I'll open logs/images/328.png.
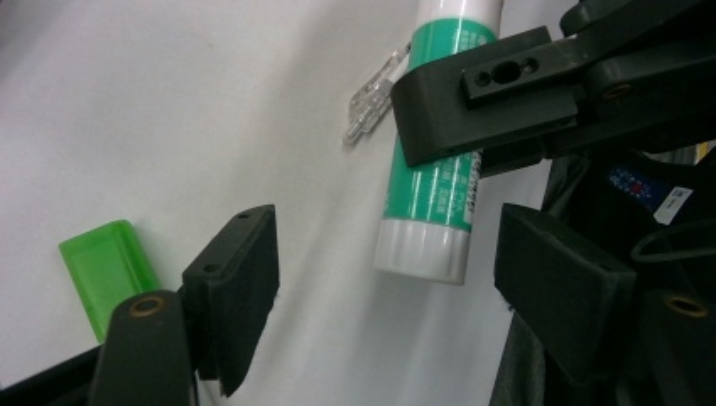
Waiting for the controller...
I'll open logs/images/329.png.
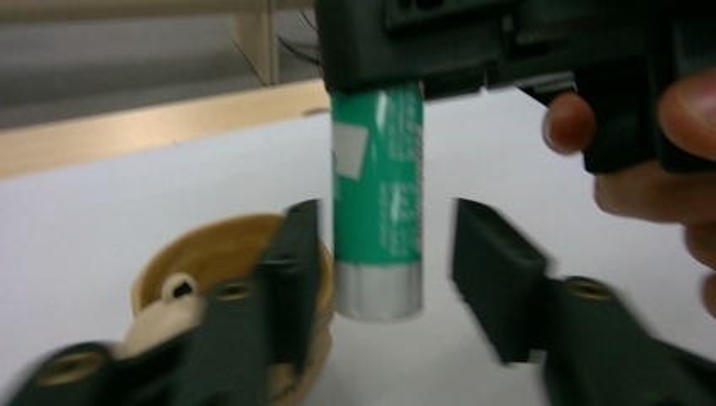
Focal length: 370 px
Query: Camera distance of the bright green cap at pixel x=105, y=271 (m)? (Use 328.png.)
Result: 0.132 m
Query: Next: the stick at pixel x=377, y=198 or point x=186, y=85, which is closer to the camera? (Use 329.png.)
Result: the stick at pixel x=377, y=198
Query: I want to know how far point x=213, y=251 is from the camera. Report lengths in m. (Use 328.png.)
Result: 0.074 m
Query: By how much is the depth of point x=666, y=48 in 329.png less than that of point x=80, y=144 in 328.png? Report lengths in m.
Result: 0.083 m
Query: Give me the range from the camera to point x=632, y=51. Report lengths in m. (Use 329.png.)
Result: 0.093 m
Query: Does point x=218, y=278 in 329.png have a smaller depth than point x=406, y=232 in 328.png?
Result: nope
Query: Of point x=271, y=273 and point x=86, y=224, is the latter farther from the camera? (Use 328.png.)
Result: yep
